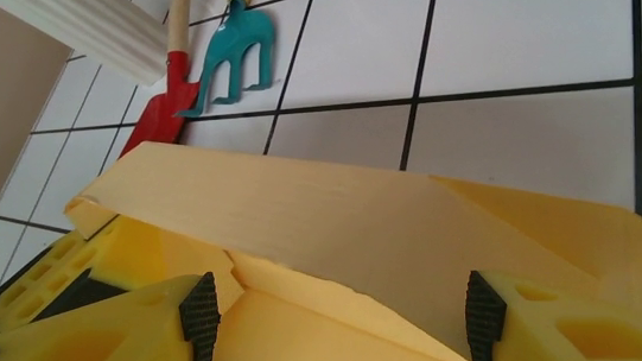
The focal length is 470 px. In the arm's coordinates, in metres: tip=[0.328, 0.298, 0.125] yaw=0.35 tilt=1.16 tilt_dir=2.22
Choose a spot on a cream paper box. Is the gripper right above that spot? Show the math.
Cream paper box: pixel (356, 259)
Where the gripper would land: (378, 311)
Error right in the image ≈ -0.005 m
Error up in the image ≈ 0.012 m
Image right, in the arm's axes = (cos(yaw), sin(yaw)) = (cos(0.35), sin(0.35)) = (0.939, 0.343)
Image up, in the arm's axes = (-sin(yaw), cos(yaw)) = (-0.343, 0.939)
Move = error right · image right + error up · image up = -0.005 · (0.939, 0.343) + 0.012 · (-0.343, 0.939) = (-0.009, 0.010) m
Goal = tip + move = (0.328, 0.298) + (-0.009, 0.010) = (0.319, 0.308) m
Length of the move = √((-0.009)² + 0.010²) = 0.013 m
Lined up (within 0.02 m)? 0.013 < 0.02, so yes
